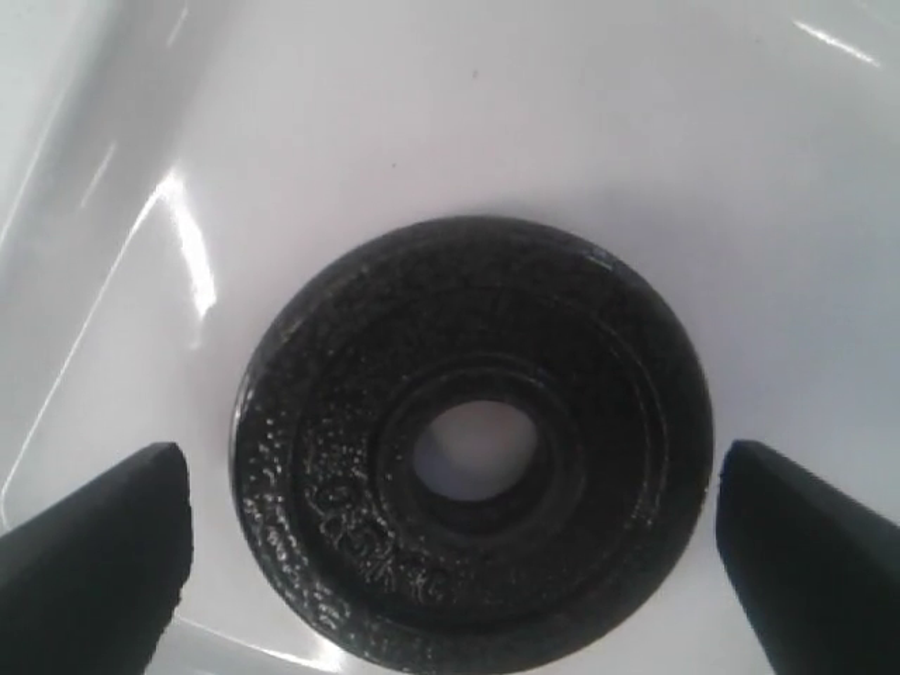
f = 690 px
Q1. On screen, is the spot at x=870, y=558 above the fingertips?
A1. no

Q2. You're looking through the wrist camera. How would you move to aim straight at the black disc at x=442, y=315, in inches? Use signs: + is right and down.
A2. -0.1, -1.0

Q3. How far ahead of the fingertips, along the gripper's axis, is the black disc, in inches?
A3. 0.6

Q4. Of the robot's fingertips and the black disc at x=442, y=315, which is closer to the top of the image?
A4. the black disc at x=442, y=315

